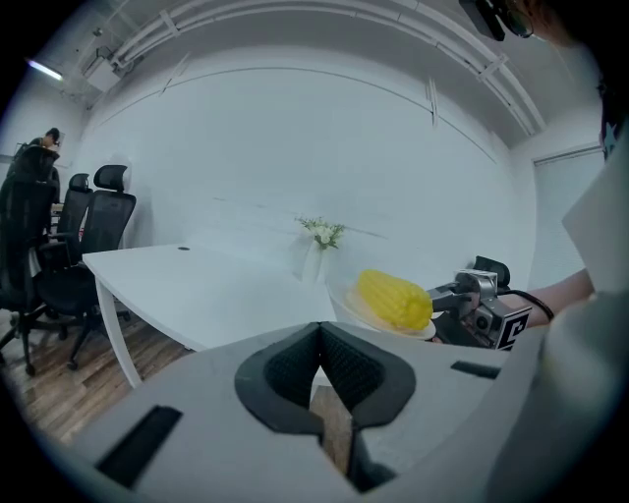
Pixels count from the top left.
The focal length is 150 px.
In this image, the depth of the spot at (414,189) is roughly 831 millimeters.
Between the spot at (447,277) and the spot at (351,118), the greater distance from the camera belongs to the spot at (447,277).
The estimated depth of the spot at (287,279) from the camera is 709 millimeters.
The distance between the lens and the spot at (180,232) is 786 millimeters.
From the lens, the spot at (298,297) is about 545 millimeters away.
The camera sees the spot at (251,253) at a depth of 824 millimeters.
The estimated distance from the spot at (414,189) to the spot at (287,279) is 963 millimeters.
